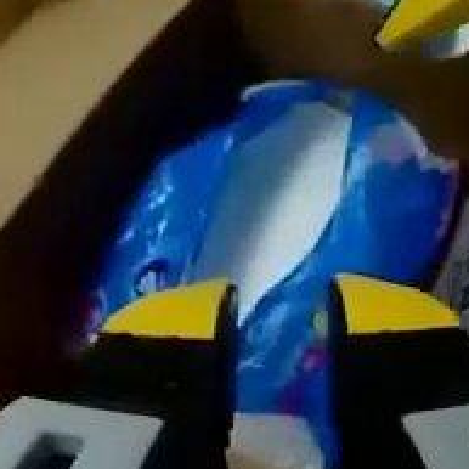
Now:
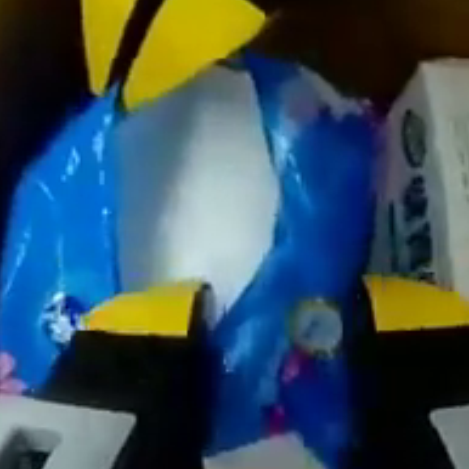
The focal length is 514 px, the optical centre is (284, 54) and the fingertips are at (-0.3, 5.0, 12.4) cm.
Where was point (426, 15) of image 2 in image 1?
out of view
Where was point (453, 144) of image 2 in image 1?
out of view
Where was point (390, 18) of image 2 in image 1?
out of view
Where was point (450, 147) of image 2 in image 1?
out of view
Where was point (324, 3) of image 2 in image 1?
[431, 73]
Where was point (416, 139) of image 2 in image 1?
out of view
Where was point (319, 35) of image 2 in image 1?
[425, 100]
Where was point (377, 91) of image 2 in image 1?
[466, 158]
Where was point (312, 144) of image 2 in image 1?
[387, 179]
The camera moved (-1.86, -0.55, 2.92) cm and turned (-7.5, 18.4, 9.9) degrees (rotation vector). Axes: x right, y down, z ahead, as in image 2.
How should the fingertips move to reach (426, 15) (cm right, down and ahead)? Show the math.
In image 1: out of view, so can't triangulate
Estimated depth ≈ 14.5 cm
Right of the camera = (x - centre x) × depth / focal length = (426 - 284) × 14.5 / 514 = 4.0 cm
Down from the camera = (y - centre y) × depth / focal length = (15 - 54) × 14.5 / 514 = -1.1 cm
Offset = (right, down, depth) - fingertips = (4.0, -1.1, 14.5) - (-0.3, 5.0, 12.4) = (4.3, -6.1, 2.1) cm
Would closing now pinch that exact spot? no
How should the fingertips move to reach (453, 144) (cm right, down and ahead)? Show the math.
In image 1: out of view, so can't triangulate
Estimated depth ≈ 13.2 cm
Right of the camera ≈ 4.6 cm
Down from the camera ≈ 2.4 cm
Offset = (right, down, depth) - fingertips = (4.6, 2.4, 13.2) - (-0.3, 5.0, 12.4) = (4.9, -2.6, 0.8) cm
Would closing now pinch that exact spot? no
